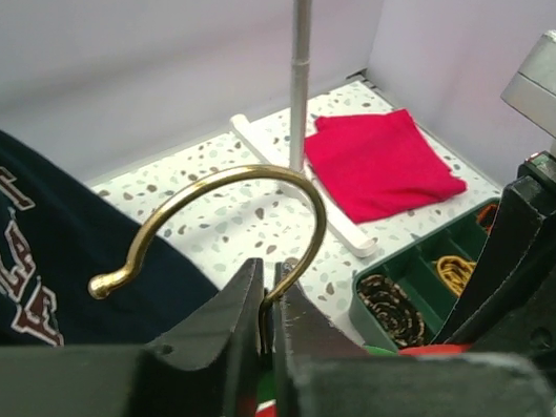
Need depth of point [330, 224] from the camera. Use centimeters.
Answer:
roughly 66 centimeters
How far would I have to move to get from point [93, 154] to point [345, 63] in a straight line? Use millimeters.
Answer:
roughly 563 millimeters
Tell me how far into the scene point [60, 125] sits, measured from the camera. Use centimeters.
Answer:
roughly 63 centimeters
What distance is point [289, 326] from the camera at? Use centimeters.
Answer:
roughly 9 centimeters
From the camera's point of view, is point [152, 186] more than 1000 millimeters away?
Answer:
no
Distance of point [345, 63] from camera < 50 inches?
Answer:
yes
